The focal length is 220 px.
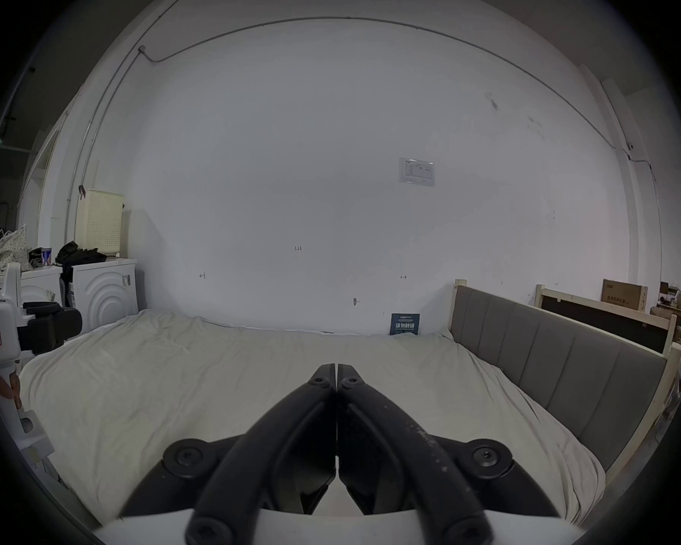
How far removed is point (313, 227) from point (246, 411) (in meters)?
0.95

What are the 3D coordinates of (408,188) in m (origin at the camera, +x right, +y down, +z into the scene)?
(0.398, -0.493, 1.160)

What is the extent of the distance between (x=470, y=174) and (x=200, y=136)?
6.128 feet

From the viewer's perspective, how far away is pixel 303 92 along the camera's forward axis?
1.09 m

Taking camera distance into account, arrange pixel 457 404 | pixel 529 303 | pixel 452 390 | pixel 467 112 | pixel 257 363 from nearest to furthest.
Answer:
1. pixel 457 404
2. pixel 452 390
3. pixel 257 363
4. pixel 467 112
5. pixel 529 303

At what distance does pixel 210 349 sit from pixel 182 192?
1096 mm

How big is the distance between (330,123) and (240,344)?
4.367 ft

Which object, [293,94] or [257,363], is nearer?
[257,363]

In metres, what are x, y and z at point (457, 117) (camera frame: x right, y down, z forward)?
(0.821, -1.087, 1.099)

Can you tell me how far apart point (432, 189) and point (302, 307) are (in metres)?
1.05

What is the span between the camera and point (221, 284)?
121.1 cm

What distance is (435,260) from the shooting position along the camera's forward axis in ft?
3.92

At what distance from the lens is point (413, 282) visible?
3.956 feet

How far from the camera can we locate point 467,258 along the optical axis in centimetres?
118.9

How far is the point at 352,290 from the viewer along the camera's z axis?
1.21 m

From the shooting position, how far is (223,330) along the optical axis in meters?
1.01

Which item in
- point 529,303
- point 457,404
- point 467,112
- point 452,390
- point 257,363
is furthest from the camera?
point 529,303

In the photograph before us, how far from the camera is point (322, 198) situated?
1167mm

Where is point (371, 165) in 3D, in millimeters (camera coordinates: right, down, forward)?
(179, -623, 1148)

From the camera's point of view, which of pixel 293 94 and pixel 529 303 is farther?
pixel 529 303

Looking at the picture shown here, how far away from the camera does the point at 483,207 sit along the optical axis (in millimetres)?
1158

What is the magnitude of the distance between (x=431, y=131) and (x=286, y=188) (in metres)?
0.99

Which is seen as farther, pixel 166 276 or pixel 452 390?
pixel 166 276
